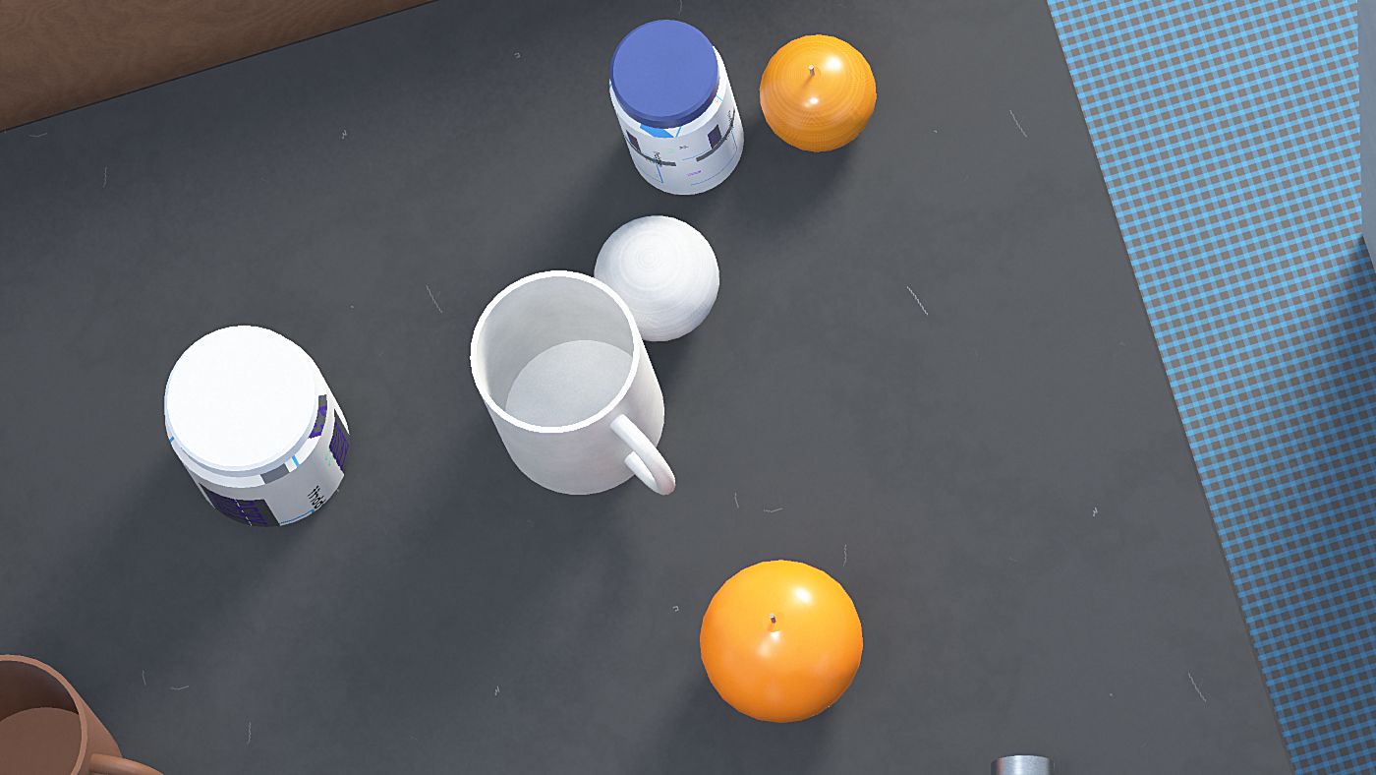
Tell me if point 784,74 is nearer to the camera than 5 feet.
No.
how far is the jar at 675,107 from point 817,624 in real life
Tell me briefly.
Roughly 0.9 feet.
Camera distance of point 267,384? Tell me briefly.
10.1 feet.
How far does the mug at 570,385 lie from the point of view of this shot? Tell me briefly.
It's roughly 10.4 feet from the lens.
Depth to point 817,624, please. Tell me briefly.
Its depth is about 10.0 feet.
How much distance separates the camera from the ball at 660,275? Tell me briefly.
10.2 feet.
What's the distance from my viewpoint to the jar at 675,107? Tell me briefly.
Its depth is about 10.1 feet.
